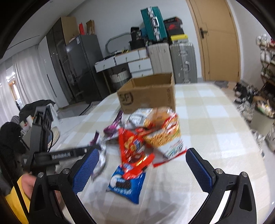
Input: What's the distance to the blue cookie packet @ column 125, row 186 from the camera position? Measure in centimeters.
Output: Approximately 17.9 cm
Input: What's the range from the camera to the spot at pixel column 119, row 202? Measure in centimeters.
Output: Approximately 17.6 cm
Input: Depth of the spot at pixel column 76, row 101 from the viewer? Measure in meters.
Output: Approximately 2.657 m
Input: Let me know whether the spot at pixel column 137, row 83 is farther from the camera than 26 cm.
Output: Yes
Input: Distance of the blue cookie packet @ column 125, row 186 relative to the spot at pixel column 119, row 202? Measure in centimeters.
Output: Approximately 5.3 cm
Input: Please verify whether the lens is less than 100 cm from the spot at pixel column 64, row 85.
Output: No
